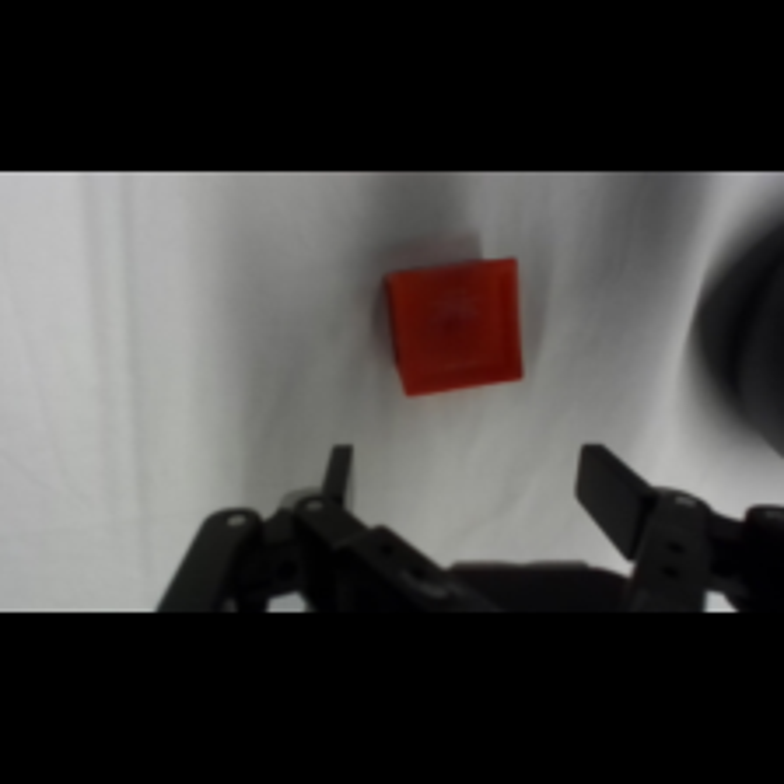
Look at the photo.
Prompt: Do you know how wide the red cube is?
Response: 5.7 cm

Prompt: The red cube — depth?
Response: 18.5 cm

